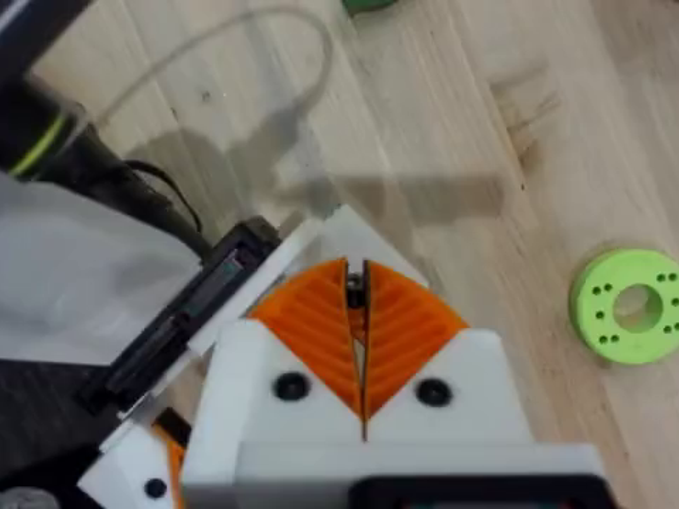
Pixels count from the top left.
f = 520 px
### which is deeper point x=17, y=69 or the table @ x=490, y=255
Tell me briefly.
The farther one is the table @ x=490, y=255.

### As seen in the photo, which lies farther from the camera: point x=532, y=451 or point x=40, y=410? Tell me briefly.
Point x=40, y=410, by depth.

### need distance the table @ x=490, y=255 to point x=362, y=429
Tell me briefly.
Just about 30.5 centimeters.

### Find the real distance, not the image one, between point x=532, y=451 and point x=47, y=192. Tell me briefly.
Around 14.5 centimeters, point to point.

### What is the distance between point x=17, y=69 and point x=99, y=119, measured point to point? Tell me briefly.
roughly 32.1 centimeters

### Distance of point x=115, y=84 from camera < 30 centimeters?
no

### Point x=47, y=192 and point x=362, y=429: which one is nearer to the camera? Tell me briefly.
Point x=362, y=429 is nearer.

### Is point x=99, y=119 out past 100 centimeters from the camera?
no

